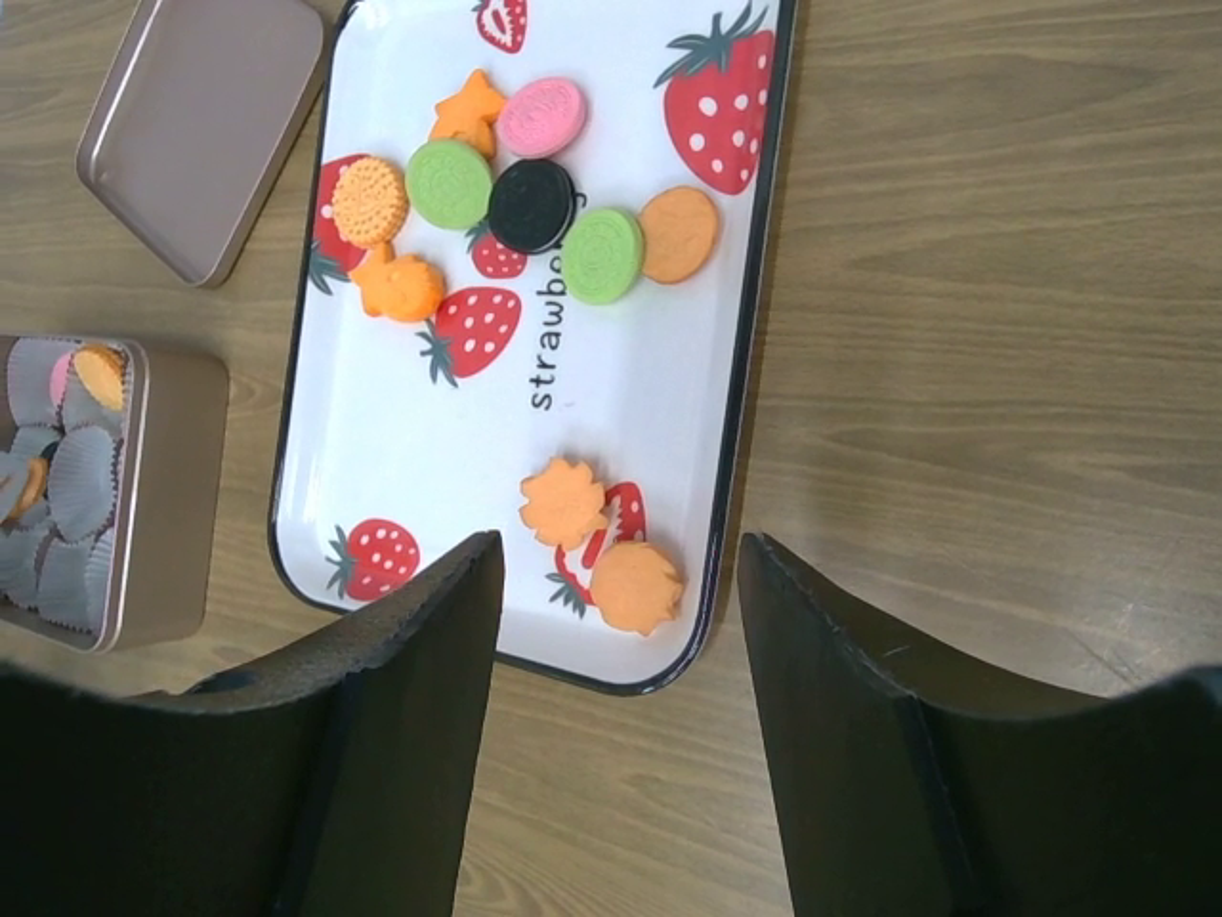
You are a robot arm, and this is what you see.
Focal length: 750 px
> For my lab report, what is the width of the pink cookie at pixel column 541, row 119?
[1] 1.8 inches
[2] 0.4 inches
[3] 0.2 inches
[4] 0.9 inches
1
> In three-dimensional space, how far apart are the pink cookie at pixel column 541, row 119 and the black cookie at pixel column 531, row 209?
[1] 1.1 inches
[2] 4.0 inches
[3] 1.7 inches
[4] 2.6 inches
3
